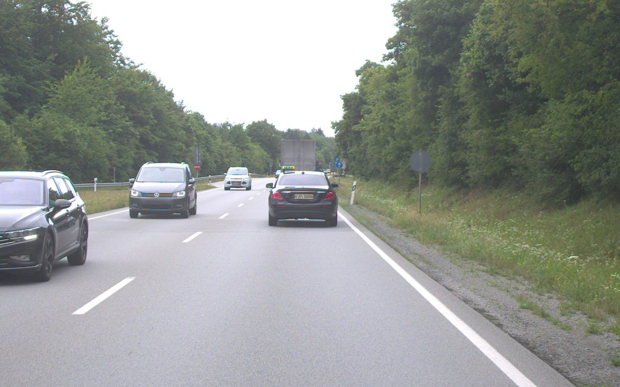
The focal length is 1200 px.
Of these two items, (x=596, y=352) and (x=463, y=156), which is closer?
(x=596, y=352)

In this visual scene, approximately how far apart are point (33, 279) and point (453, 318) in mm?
6448

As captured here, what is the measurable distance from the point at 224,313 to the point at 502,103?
2584 cm

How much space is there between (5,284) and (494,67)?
21950mm

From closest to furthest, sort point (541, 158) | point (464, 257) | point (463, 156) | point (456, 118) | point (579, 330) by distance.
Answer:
point (579, 330), point (464, 257), point (541, 158), point (463, 156), point (456, 118)

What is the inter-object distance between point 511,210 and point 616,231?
11.4 metres

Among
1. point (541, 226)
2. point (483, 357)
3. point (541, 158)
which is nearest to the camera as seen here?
point (483, 357)

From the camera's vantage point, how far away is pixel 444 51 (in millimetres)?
46643

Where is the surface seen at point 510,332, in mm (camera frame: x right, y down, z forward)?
(1868, 1290, 11259)

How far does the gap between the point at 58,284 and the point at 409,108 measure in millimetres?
53450

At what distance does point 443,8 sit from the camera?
151ft

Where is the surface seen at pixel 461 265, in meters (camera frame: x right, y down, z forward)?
(2.50, 1.17, 19.83)

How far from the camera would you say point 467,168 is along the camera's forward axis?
48.1 meters

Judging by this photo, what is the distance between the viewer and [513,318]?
41.2ft

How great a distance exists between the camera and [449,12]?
45.2 meters

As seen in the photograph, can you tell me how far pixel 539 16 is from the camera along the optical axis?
19.8m

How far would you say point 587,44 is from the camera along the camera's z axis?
19.6m

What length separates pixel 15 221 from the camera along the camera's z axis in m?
16.5

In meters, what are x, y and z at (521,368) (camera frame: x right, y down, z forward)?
(1.61, 1.33, 9.21)

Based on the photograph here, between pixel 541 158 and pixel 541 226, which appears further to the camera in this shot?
pixel 541 158

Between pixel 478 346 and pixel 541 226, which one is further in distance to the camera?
pixel 541 226

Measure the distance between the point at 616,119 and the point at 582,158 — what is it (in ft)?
18.7

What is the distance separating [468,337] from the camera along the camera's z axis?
1097 cm
